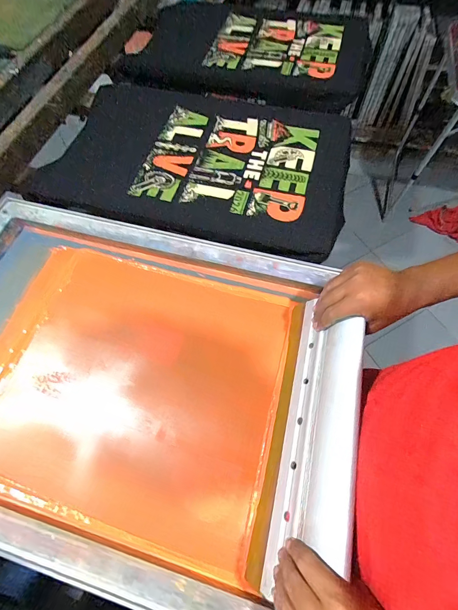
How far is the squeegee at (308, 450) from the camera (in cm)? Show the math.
Opposite edges: (315, 300), (268, 600)
True size ≈ 36.3 cm
Size in the image = √((315 − 268)² + (600 − 300)²) = 304 px
Focal length ≈ 300 px
Depth = focal length × true size / size in the image = 300 × 36.3 / 304 = 35.8 cm
